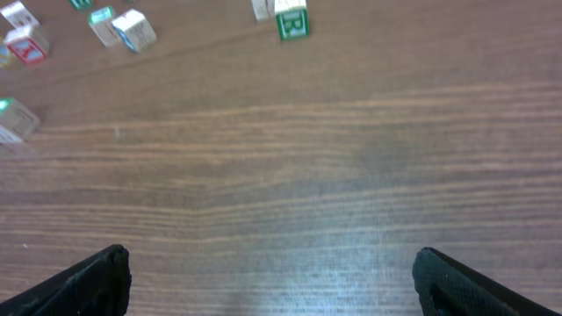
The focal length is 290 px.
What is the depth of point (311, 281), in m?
0.15
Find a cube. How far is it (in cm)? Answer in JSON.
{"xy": [133, 27], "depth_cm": 31.2}
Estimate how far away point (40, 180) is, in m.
0.24
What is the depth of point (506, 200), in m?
0.15
